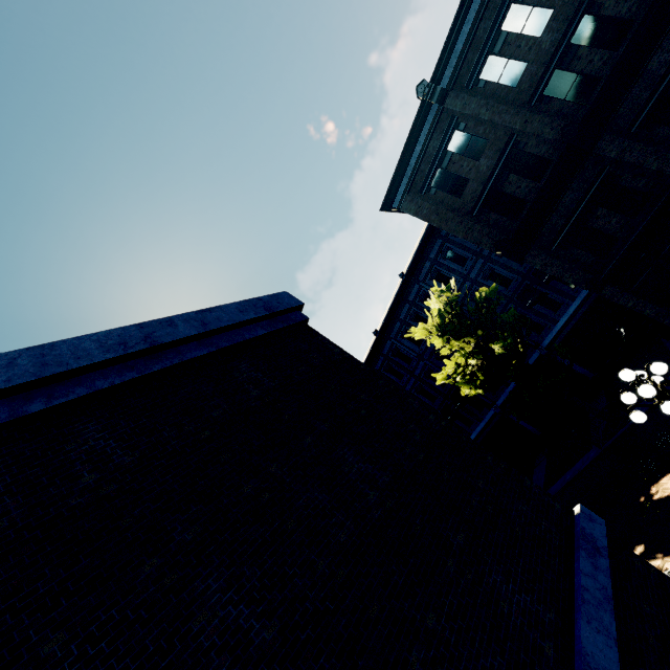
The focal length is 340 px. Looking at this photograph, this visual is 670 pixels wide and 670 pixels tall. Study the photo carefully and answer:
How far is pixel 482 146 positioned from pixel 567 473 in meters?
16.4

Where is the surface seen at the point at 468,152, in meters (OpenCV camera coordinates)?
(6.66, -9.12, 16.72)

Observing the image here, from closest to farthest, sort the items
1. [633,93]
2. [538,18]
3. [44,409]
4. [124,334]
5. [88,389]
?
[44,409]
[88,389]
[124,334]
[633,93]
[538,18]

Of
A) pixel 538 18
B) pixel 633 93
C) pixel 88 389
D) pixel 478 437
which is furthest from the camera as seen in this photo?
pixel 478 437

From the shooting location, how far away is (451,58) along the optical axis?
1583cm

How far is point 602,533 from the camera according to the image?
5.05 meters

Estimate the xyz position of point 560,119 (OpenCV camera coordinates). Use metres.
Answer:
(9.74, -9.29, 14.46)

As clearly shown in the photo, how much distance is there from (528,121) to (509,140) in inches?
36.9

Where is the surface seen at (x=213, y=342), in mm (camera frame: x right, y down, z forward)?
(-2122, 137, 5828)

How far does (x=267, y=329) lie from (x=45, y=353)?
3411mm

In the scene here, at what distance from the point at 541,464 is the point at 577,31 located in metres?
21.2

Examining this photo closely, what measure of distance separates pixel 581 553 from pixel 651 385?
11.7 ft

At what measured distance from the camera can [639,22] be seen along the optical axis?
12523 millimetres

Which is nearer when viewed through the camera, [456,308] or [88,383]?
[88,383]

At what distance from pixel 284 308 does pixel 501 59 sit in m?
16.6

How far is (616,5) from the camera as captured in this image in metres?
12.7

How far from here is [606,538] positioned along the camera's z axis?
196 inches

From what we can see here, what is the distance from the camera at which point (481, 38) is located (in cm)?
1529

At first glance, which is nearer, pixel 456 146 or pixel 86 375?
pixel 86 375

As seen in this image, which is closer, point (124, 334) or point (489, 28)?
point (124, 334)

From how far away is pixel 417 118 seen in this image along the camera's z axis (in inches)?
670

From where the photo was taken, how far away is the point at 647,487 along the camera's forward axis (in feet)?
34.8

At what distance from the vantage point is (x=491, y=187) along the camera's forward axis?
16.5 metres
